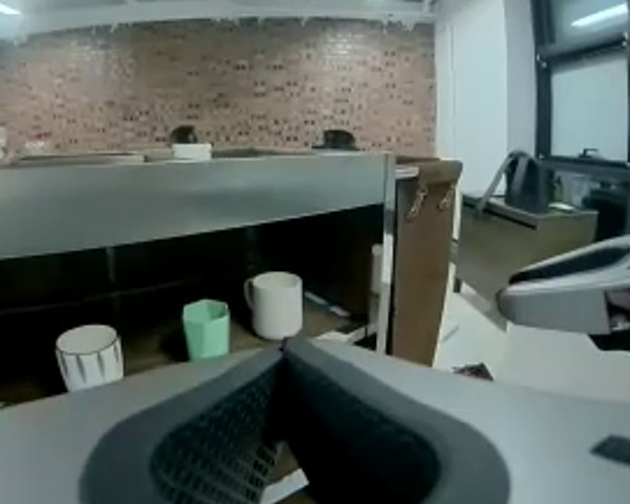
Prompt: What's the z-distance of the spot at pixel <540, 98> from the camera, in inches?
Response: The spot at pixel <540, 98> lies at roughly 99.0in from the camera.

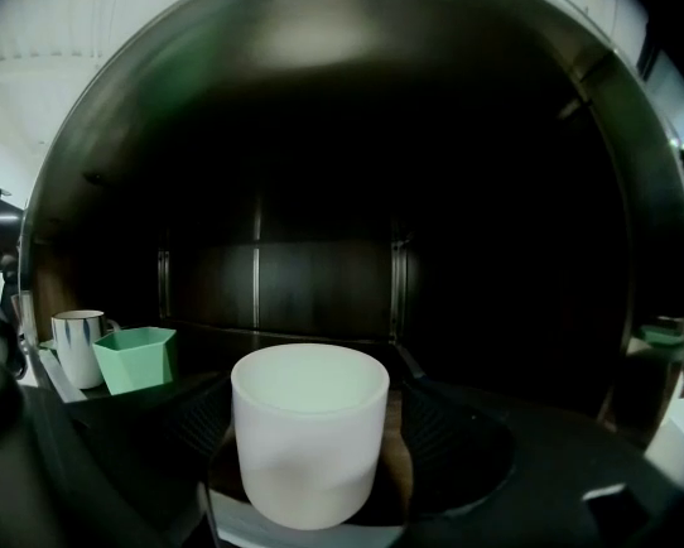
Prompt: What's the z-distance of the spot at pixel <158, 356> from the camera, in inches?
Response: The spot at pixel <158, 356> lies at roughly 3.7in from the camera.

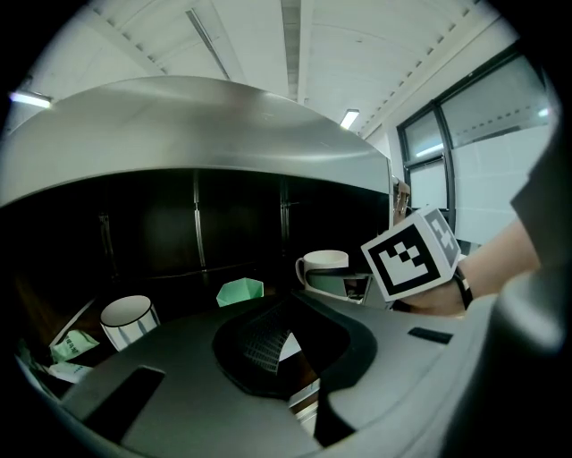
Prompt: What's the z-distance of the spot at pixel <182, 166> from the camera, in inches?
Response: The spot at pixel <182, 166> lies at roughly 2.7in from the camera.

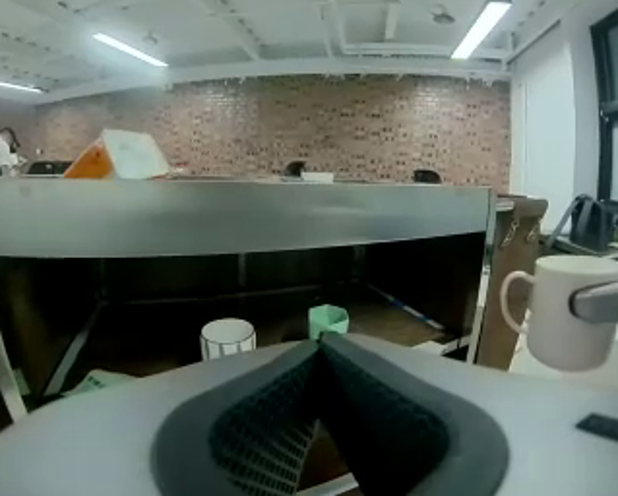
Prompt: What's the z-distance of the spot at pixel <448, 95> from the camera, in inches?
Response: The spot at pixel <448, 95> lies at roughly 128.5in from the camera.

